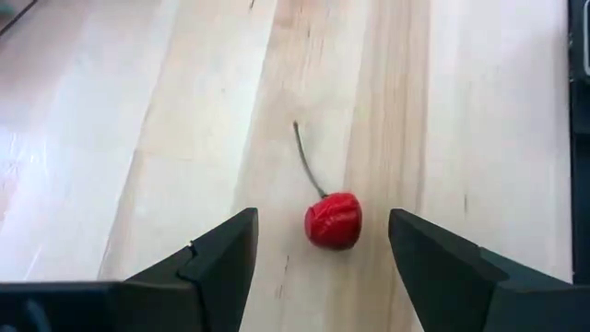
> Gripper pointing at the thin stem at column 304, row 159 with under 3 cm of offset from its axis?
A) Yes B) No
A) Yes
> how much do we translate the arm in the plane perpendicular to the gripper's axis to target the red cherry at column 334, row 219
Right 0.3 cm, then up 0.1 cm
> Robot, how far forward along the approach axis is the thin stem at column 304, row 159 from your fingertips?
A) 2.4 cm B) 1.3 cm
A) 2.4 cm
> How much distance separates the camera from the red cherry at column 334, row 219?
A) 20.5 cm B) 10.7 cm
B) 10.7 cm
